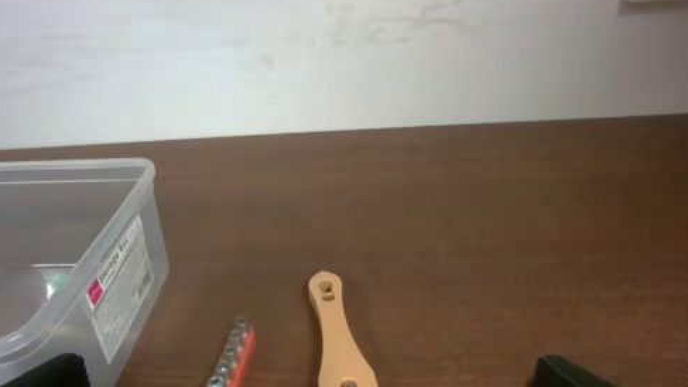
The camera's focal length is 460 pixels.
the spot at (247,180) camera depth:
51.5 centimeters
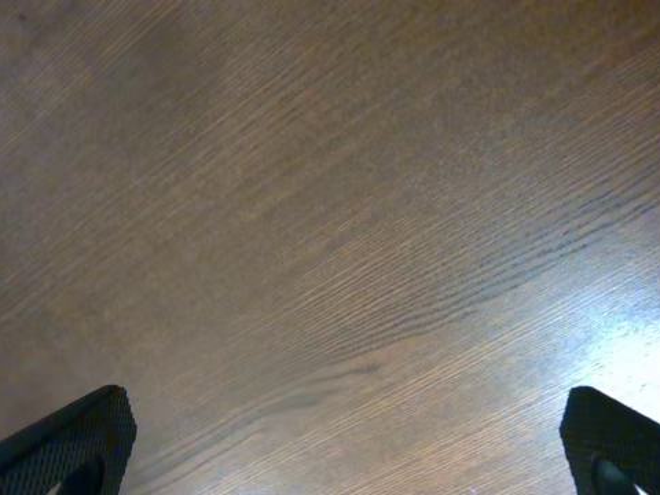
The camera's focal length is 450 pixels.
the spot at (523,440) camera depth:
30.4 centimeters
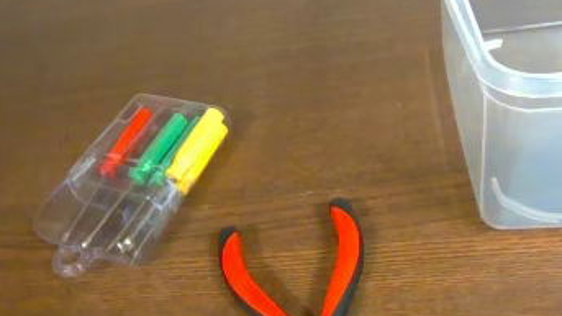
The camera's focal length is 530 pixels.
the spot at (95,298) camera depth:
26.7 centimeters
